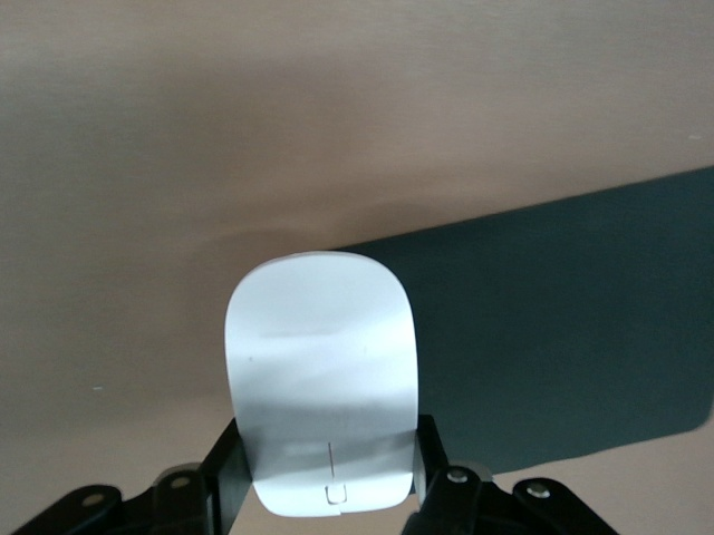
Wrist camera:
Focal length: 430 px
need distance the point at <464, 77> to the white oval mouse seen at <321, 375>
11.7 centimetres.
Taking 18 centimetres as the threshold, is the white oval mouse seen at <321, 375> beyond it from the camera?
No.
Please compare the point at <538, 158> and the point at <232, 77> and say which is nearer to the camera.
The point at <232, 77>.
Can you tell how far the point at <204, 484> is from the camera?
11.4 centimetres.
